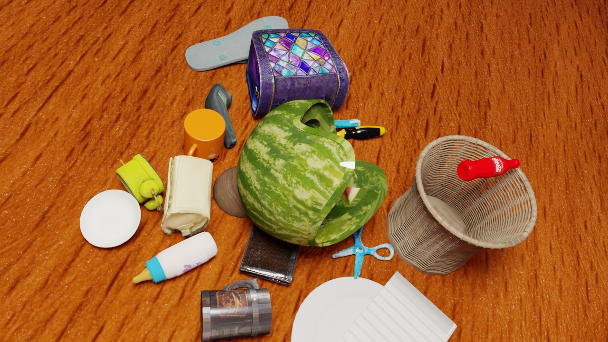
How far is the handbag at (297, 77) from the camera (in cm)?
98.5
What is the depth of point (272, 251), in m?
0.794
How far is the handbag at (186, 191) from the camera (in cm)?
78.3
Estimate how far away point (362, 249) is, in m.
0.857
